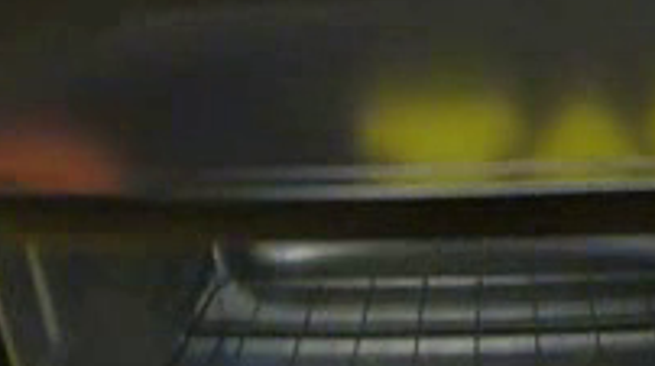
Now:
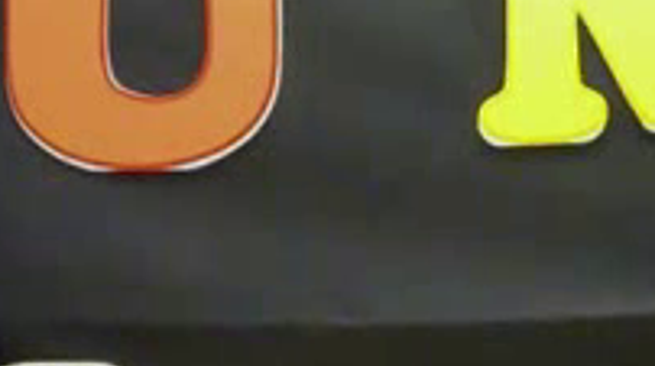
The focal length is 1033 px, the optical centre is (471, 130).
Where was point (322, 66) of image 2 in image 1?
out of view
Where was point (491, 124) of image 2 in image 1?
out of view
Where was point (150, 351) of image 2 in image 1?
out of view
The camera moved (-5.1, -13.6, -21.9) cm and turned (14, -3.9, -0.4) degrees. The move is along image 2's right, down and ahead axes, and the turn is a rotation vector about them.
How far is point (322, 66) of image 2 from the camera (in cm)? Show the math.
In image 1: out of view, so can't triangulate
Depth by eye: about 83.2 cm
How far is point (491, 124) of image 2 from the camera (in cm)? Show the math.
In image 1: out of view, so can't triangulate
Depth by eye: about 82.8 cm
